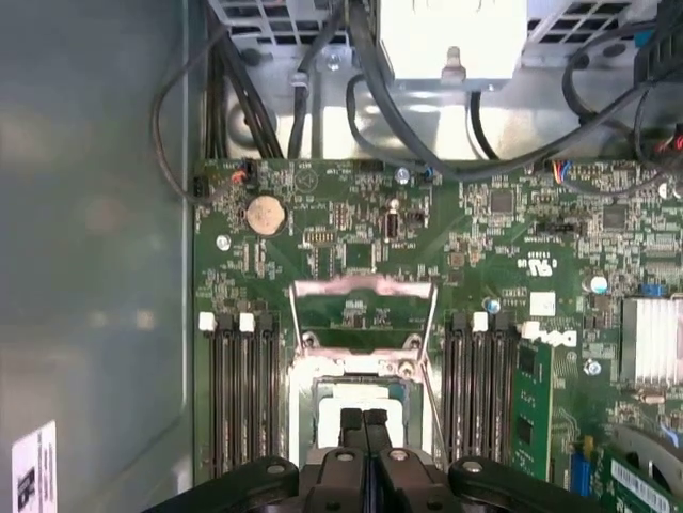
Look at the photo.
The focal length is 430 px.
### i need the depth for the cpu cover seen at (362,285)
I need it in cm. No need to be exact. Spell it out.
twenty-two centimetres

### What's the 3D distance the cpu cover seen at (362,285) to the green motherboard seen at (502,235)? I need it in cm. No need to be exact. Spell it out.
eight centimetres

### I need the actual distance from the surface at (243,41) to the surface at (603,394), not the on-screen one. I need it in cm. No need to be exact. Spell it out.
twenty-seven centimetres

